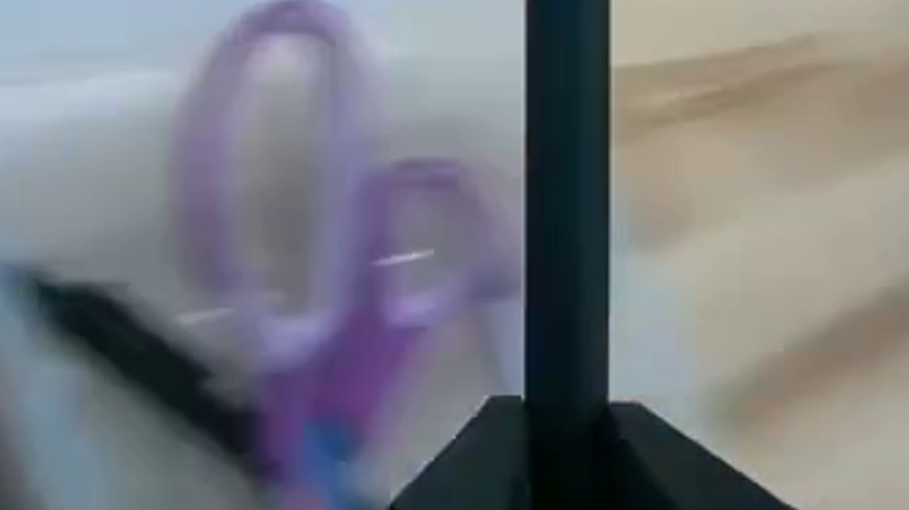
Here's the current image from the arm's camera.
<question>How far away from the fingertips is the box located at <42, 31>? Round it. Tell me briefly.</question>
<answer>From the end effector fingertips to the box located at <42, 31> it is 16 centimetres.</answer>
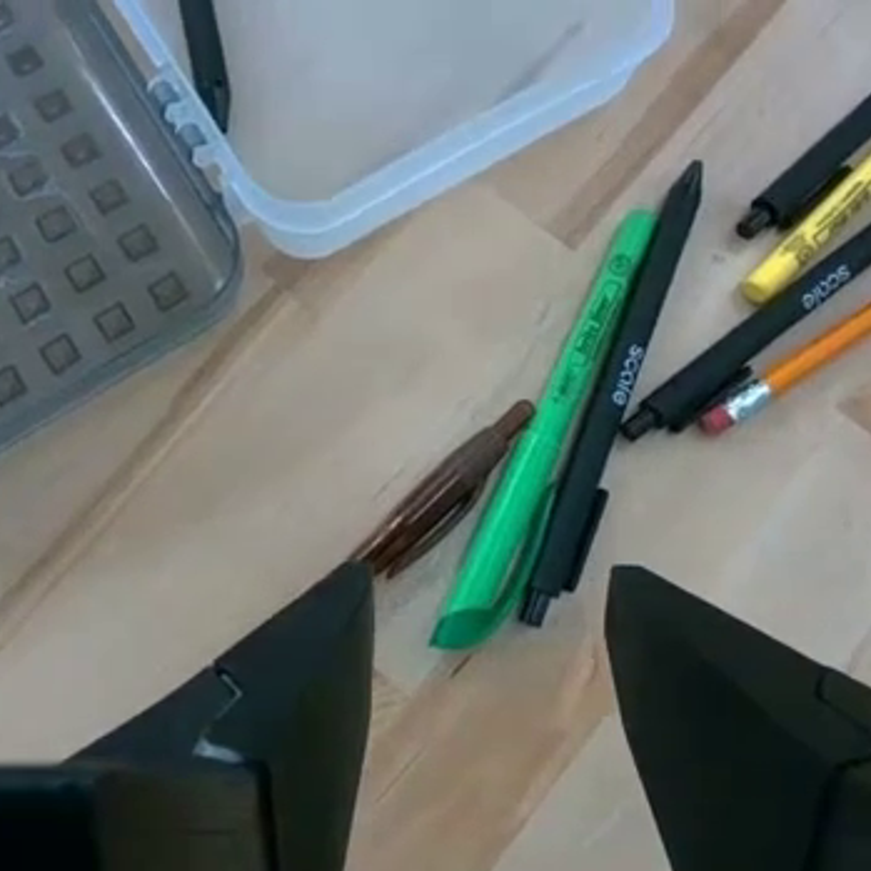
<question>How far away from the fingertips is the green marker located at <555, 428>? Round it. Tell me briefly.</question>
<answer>From the end effector fingertips to the green marker located at <555, 428> it is 12 centimetres.</answer>
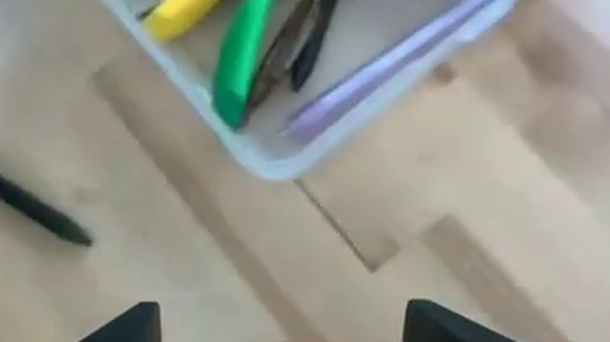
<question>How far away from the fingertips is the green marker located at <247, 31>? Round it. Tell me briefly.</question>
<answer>From the end effector fingertips to the green marker located at <247, 31> it is 15 centimetres.</answer>
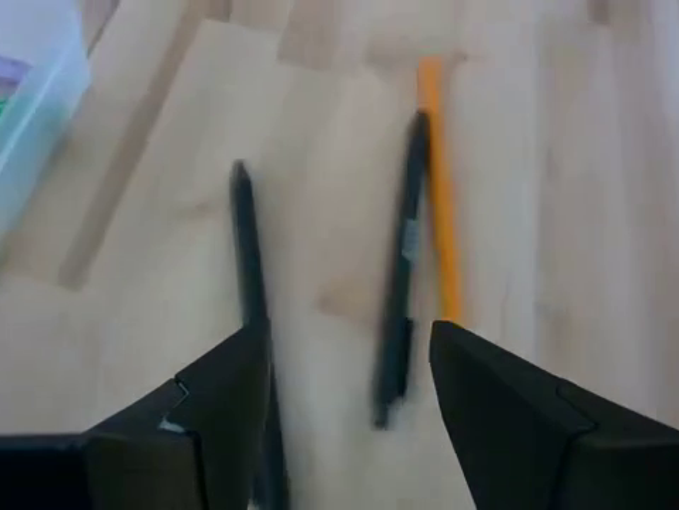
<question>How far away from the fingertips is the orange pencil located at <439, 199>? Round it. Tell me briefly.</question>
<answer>From the end effector fingertips to the orange pencil located at <439, 199> it is 12 centimetres.</answer>
